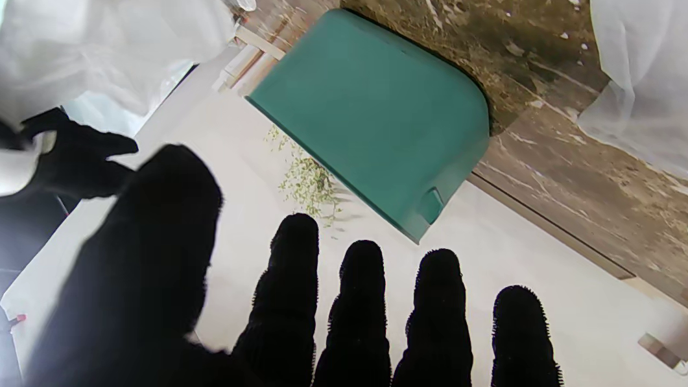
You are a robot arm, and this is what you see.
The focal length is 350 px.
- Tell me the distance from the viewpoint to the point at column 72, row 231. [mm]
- 1143mm
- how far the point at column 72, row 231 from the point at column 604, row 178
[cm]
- 141.4cm
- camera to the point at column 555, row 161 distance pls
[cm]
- 34.5cm
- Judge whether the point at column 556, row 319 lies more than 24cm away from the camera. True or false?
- true
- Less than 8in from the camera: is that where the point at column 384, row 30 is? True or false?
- false
